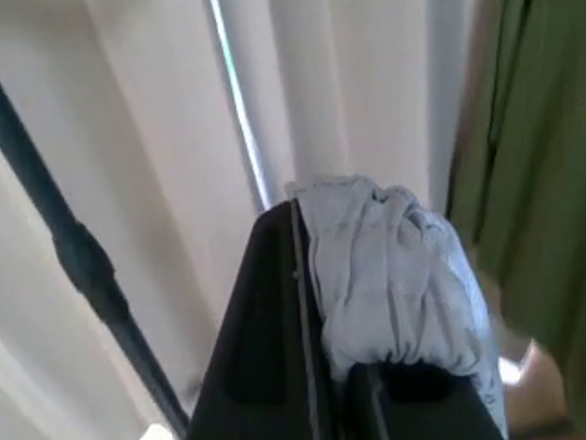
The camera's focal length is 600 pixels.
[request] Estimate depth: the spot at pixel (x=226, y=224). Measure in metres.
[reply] I'd say 0.806 metres.
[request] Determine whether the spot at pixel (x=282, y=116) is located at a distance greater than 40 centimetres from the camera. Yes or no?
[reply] yes
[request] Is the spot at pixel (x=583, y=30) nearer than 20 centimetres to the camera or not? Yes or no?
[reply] no
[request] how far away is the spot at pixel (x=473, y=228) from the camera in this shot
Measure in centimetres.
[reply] 88.7 centimetres from the camera.
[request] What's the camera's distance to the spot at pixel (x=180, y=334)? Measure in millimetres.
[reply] Approximately 939 millimetres.
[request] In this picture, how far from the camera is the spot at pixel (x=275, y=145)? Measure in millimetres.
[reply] Around 727 millimetres.
